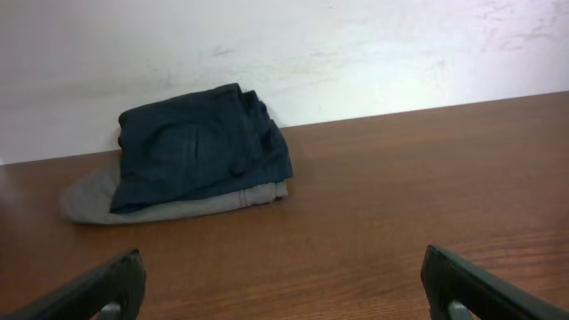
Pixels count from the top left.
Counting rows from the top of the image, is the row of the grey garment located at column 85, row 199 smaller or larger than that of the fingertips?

The row number is smaller for the grey garment located at column 85, row 199.

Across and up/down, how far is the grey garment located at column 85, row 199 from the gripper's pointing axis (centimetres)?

Shift 26.9 centimetres to the left and 14.5 centimetres down.

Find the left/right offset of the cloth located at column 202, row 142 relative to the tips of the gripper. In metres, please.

0.127 metres to the left, more or less.

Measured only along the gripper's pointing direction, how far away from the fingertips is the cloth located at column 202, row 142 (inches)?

Looks like 13.4 inches.

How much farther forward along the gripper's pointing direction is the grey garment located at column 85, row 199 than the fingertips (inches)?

About 9.9 inches along the axis.

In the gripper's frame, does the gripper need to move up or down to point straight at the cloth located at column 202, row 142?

For pointing at the cloth located at column 202, row 142, the required vertical shift in the gripper's frame is down.

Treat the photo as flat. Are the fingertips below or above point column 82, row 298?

The fingertips appear above point column 82, row 298 in the photo.

